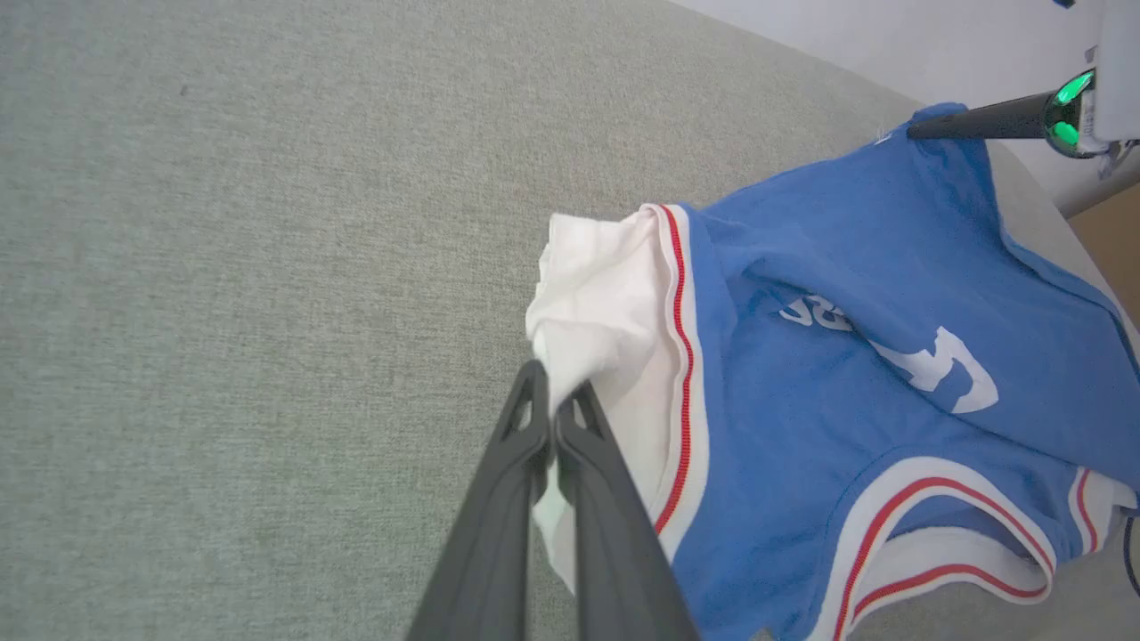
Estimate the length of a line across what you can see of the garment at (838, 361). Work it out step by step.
True size ≈ 22.6 cm
Endpoints: (789, 171), (901, 599)
Apparent size = √((901 − 789)² + (599 − 171)²) = 442 px
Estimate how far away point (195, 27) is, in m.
0.177
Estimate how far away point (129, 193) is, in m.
0.142
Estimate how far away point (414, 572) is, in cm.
13.5
